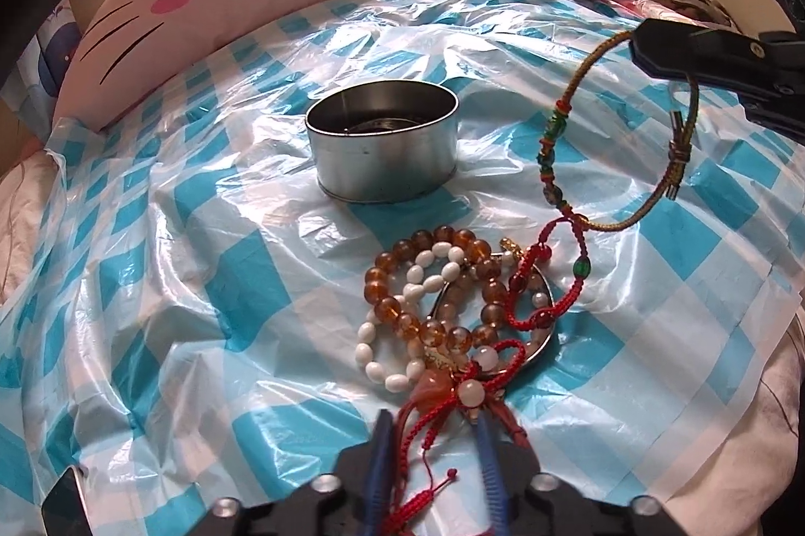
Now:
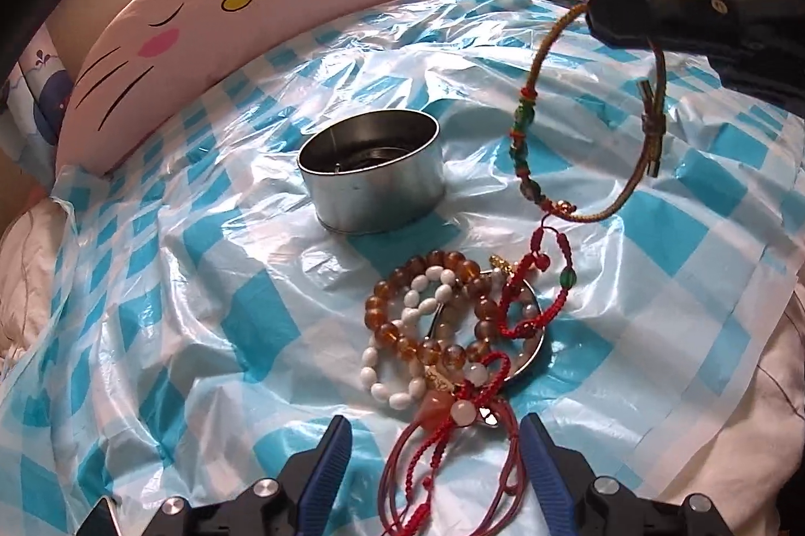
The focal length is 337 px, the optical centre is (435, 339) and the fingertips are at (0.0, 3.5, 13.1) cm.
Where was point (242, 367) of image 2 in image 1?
[224, 334]
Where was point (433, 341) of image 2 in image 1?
[437, 321]
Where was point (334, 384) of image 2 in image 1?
[325, 359]
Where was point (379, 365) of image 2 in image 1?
[375, 342]
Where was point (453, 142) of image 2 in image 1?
[468, 121]
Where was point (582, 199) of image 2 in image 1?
[598, 193]
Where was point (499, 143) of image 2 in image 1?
[515, 127]
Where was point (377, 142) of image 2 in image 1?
[389, 112]
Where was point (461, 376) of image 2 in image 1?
[466, 360]
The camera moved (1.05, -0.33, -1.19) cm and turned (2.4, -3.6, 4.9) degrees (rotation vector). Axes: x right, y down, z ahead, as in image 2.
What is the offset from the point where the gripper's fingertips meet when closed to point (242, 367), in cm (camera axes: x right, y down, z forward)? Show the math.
In image 1: (224, 334)
Lens distortion: too large to triangulate
Depth by eye ≈ 18.2 cm
Right of the camera ≈ -11.8 cm
Down from the camera ≈ 1.7 cm
Offset = (right, down, depth) − fingertips = (-11.8, 1.7, 18.2) − (0.0, 3.5, 13.1) = (-11.8, -1.8, 5.1) cm
Would the fingertips close on that exact spot? no
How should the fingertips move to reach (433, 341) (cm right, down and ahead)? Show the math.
In image 1: (437, 321)
Lens distortion: small
With the camera's turn undone = (437, 321) rotated by (-2.4, 3.6, -4.9) degrees = (457, 334)
Shift in x = 457 − 433 = 24 px
Pixels from centre = 457 − 435 = 22 px
Depth = (focal length × move right − pixels from centre × move ahead) / shift = (337 × 1.05 − 22 × (-1.19)) / 24 = (353.85 − (-26.18)) / 24 = 380.03 / 24 = 15.8 cm
Right of the camera = (x − centre x) × depth / focal length = (433 − 435) × 15.8 / 337 = -0.1 cm
Down from the camera = (y − centre y) × depth / focal length = (341 − 339) × 15.8 / 337 = 0.1 cm
Offset = (right, down, depth) − fingertips = (-0.1, 0.1, 15.8) − (0.0, 3.5, 13.1) = (-0.1, -3.4, 2.7) cm
Would the fingertips close on that exact spot? no
